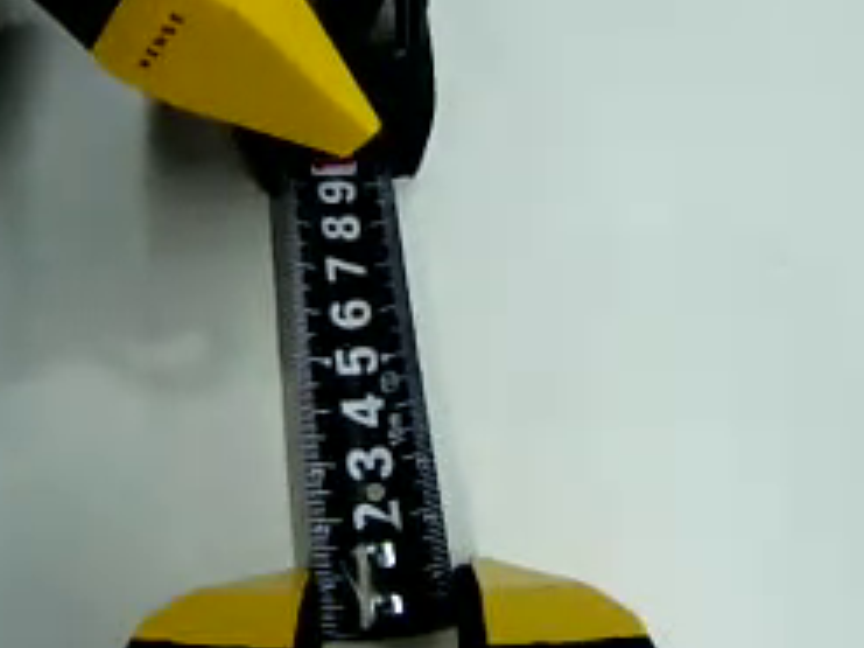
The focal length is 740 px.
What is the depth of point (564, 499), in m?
0.13
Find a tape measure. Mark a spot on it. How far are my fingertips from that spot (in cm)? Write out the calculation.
Where the fingertips would meet: at (389, 561), depth ≈ 12.5 cm
Tape measure: at (365, 481), depth ≈ 12.3 cm
Ahead = object depth - fingertip depth = 12.3 - 12.5 = -0.2 cm
Right of the fingertips ≈ -0.4 cm
Down from the fingertips ≈ -1.7 cm
Distance = √(ahead² + right² + down²) = √((-0.2)² + (-0.4)² + (-1.7)²) = 1.8 cm
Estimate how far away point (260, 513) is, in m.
0.13
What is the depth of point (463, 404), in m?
0.14
